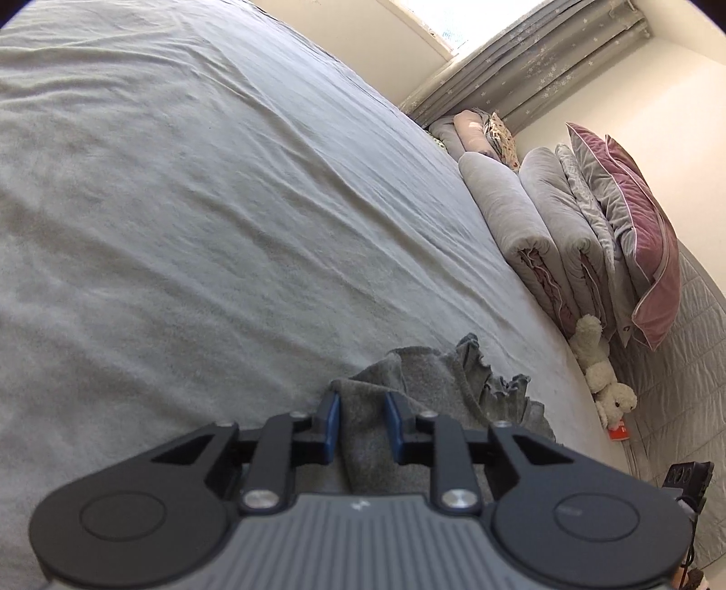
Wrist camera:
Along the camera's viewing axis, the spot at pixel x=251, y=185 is 8in out.
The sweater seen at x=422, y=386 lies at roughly 8in from the camera.
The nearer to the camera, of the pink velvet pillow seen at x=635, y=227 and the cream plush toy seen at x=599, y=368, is the pink velvet pillow.
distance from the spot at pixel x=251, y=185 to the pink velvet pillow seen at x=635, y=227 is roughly 32in
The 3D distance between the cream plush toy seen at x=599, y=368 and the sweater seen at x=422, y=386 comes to 31in.
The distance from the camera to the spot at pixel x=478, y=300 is 16in.
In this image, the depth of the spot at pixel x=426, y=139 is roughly 42in.
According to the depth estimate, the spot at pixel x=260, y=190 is 8in from the camera.
